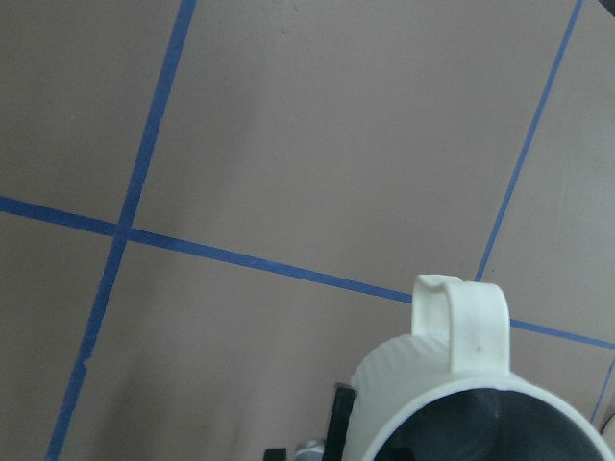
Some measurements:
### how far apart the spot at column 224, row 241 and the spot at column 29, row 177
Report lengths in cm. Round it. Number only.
14

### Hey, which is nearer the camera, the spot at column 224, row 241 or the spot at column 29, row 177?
spot at column 29, row 177

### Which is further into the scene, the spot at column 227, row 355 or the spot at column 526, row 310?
spot at column 526, row 310

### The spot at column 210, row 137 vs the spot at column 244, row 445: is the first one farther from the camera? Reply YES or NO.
NO

